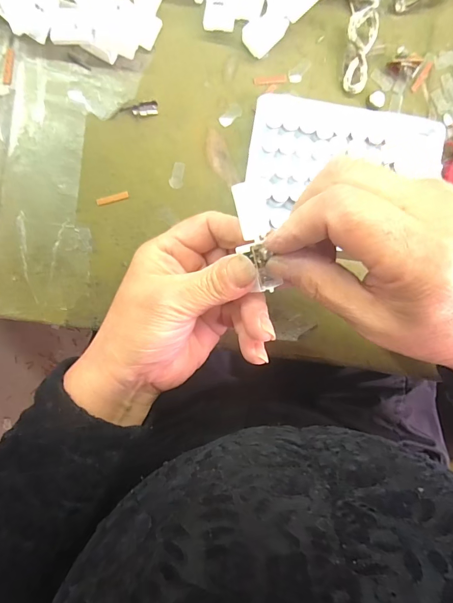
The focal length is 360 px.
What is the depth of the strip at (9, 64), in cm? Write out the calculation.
Edge pixels: (11, 48), (6, 85)
Real size ≈ 2.5 cm
Apparent size = √((11 − 6)² + (85 − 48)²) = 37 px
Depth = focal length × real size / apparent size = 360 × 2.5 / 37 = 24.3 cm
